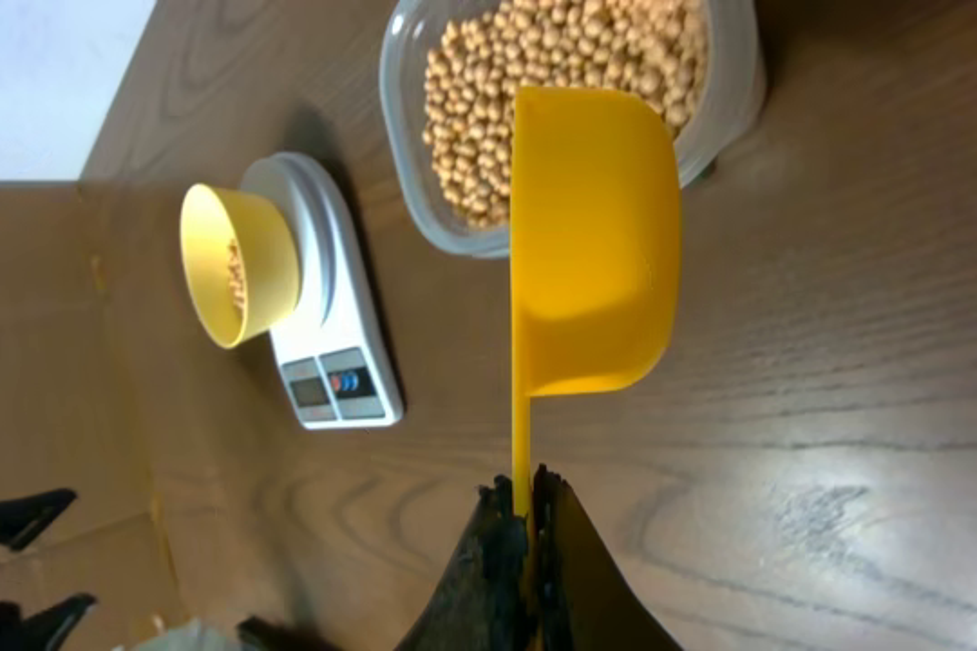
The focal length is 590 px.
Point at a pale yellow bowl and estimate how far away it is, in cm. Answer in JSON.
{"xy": [228, 216], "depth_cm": 38.7}
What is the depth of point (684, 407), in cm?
27.1
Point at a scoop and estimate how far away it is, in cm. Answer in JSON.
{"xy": [594, 160], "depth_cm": 9.7}
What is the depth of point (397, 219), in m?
0.40
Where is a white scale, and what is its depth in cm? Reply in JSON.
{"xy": [331, 358], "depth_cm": 45.4}
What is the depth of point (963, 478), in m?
0.20
